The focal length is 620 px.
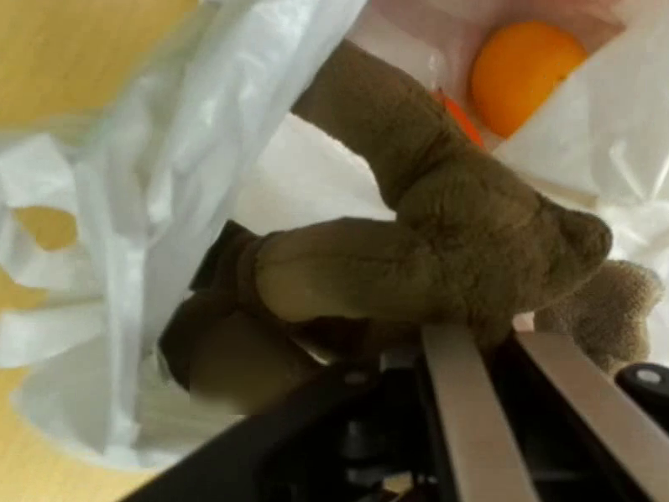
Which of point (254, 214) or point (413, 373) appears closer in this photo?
point (413, 373)

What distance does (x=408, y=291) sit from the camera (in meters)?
0.13

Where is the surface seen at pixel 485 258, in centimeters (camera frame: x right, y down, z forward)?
(3.2, 0.1, 12.9)

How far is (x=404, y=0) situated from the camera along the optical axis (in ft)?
1.23

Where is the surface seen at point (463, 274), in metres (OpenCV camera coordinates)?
(0.027, 0.005, 0.129)

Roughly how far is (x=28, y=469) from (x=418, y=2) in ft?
1.26

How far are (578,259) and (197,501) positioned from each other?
9.3cm

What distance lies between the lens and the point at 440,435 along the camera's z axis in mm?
94

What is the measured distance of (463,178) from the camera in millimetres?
132

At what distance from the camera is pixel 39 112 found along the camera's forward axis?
1.059 feet

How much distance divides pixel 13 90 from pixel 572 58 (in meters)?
0.32

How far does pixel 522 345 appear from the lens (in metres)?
0.14

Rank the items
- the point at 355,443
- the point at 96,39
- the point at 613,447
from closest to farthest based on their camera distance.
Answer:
1. the point at 613,447
2. the point at 355,443
3. the point at 96,39

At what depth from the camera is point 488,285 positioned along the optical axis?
12.9cm

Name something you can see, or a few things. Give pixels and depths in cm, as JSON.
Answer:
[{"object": "orange ball", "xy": [525, 74], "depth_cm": 38.6}]

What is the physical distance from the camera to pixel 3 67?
1.015 ft

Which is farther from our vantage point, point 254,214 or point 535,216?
point 254,214

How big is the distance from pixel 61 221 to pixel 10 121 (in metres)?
0.06
